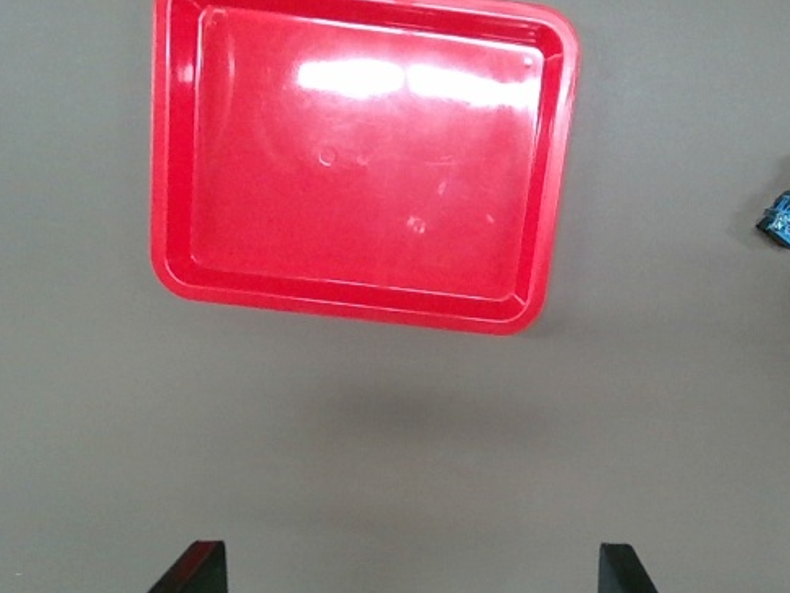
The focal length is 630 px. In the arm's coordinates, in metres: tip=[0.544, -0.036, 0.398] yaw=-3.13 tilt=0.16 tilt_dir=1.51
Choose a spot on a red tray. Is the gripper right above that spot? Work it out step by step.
Red tray: at (360, 139)
Where the gripper would land: (447, 277)
Gap right in the image: about -0.070 m
Gap up in the image: about 0.119 m
Image right, in the arm's axes = (cos(yaw), sin(yaw)) = (cos(-3.13), sin(-3.13)) = (-1.000, -0.012)
Image up, in the arm's axes = (-sin(yaw), cos(yaw)) = (0.012, -1.000)
Move = gap right * image right + gap up * image up = -0.070 * (-1.000, -0.012) + 0.119 * (0.012, -1.000) = (0.071, -0.118) m
New position = tip + move = (0.544, -0.036) + (0.071, -0.118) = (0.615, -0.154) m
Length of the move = sqrt(0.071^2 + (-0.118)^2) = 0.138 m
Lined up (within 0.02 m)? 0.138 >= 0.02, so no
